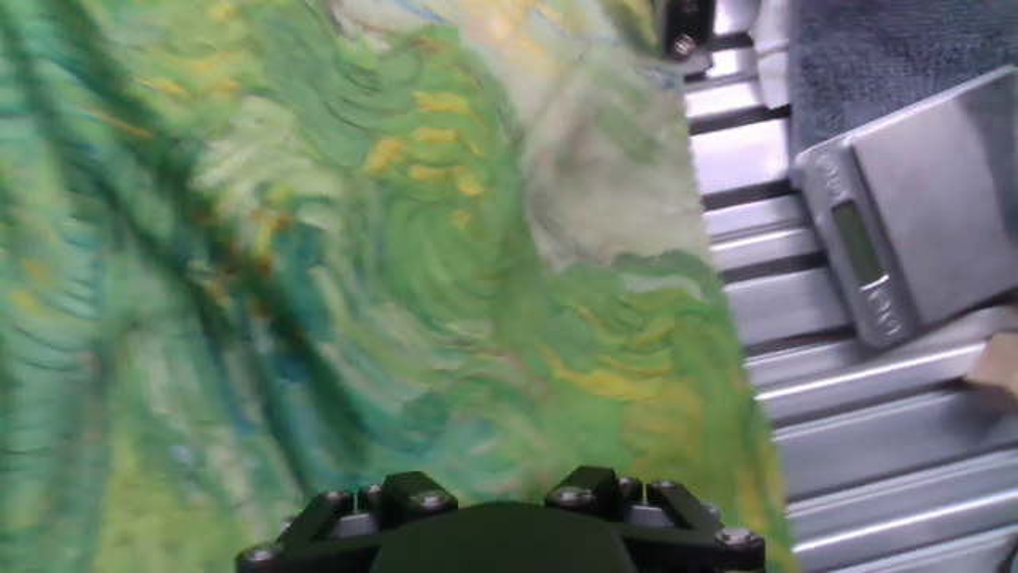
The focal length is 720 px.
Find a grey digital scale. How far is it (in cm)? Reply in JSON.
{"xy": [907, 183], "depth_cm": 35.1}
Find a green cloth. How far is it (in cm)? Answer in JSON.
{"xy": [358, 277], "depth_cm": 34.8}
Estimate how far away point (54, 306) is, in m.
0.331
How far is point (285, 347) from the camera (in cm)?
33.5
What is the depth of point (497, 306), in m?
0.354
